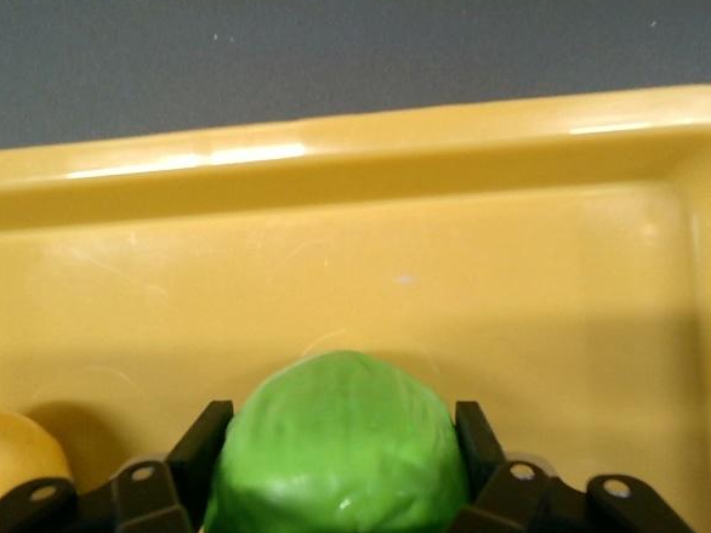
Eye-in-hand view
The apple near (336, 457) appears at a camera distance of 0.11 meters.
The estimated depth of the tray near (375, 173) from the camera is 0.16 meters.
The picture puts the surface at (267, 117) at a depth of 0.18 meters.
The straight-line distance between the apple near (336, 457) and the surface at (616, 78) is 0.16 meters.
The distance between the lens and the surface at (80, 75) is 0.18 meters.
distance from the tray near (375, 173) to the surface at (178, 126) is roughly 0.08 meters
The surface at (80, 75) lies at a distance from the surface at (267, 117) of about 0.08 meters.
